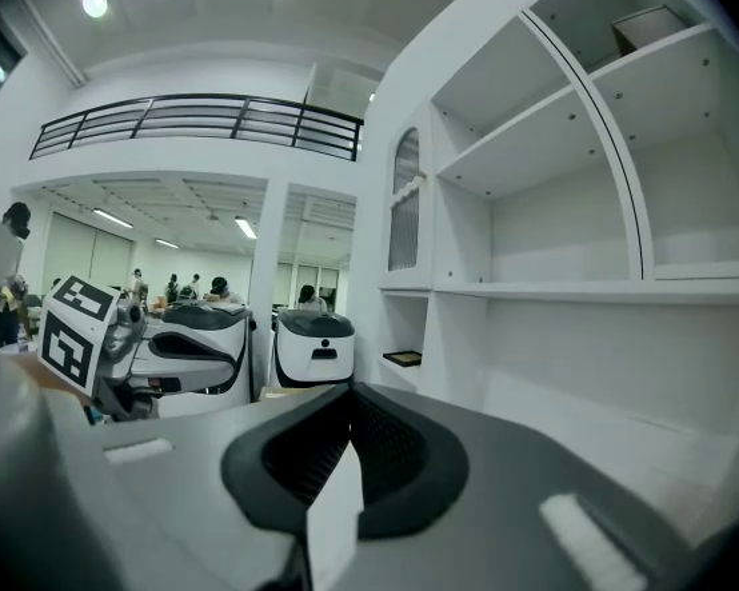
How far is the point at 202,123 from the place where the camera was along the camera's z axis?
1.554 metres

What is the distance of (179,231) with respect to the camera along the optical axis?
3.359 m

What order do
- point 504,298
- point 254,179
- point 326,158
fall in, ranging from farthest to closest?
1. point 326,158
2. point 254,179
3. point 504,298

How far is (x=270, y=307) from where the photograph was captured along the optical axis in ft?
6.043

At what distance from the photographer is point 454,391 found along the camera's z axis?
548mm

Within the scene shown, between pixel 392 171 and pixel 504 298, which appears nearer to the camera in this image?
pixel 504 298

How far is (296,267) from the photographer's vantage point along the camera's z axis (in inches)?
164.85

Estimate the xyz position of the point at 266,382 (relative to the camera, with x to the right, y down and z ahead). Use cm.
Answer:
(-102.2, 88.1, 179.3)

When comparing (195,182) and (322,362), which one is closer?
(322,362)

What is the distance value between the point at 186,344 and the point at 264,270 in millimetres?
1853

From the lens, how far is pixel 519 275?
1.652ft

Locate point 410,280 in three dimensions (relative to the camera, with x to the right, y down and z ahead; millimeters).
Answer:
(117, -42, 575)

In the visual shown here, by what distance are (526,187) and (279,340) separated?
148.2 cm

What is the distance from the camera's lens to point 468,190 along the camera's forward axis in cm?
54.6

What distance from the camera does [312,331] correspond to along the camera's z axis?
4.054 ft

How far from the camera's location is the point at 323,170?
1980 millimetres

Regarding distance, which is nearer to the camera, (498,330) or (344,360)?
(498,330)

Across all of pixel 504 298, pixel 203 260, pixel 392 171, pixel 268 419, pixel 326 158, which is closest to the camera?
pixel 268 419

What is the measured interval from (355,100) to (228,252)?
4189mm

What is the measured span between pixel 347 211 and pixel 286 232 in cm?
150.1

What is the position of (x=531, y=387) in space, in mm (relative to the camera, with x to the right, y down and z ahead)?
(435, 247, 442)

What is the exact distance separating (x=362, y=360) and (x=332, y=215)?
7.718 ft

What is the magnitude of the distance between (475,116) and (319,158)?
6.376 ft
